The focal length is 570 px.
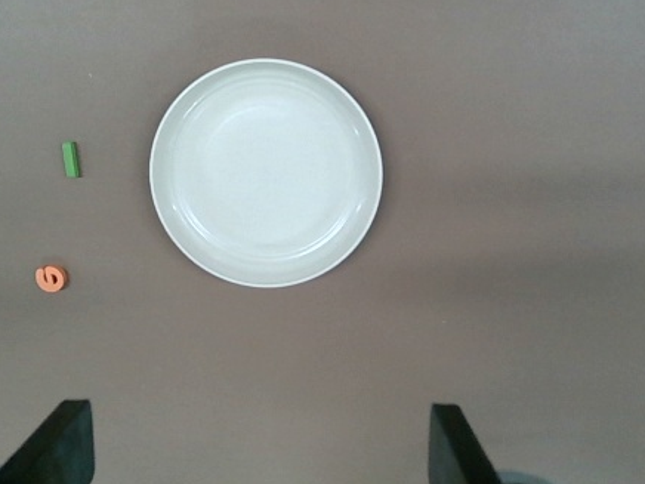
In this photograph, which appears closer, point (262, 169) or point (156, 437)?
point (262, 169)

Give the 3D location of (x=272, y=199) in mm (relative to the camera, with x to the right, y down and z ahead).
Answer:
(-45, -39, 514)

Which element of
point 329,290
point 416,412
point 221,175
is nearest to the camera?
point 221,175

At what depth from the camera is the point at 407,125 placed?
501 millimetres

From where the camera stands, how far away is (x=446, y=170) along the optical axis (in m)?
0.514

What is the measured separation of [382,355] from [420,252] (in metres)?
0.112

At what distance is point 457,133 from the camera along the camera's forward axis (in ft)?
1.654

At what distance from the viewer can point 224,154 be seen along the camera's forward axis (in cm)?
49.9

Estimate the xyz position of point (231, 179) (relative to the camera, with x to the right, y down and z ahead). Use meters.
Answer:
(-0.081, -0.056, 0.507)

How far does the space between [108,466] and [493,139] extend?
0.507 m

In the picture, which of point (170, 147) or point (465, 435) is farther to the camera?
point (170, 147)

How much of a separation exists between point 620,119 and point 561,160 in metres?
0.061

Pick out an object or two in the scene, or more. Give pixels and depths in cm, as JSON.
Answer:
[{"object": "beige plate", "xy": [267, 172], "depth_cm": 50.6}]

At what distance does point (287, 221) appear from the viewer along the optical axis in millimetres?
521

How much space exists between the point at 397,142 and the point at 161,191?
0.210 m

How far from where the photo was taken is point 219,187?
50.8cm

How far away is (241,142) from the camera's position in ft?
1.631

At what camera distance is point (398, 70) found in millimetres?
486
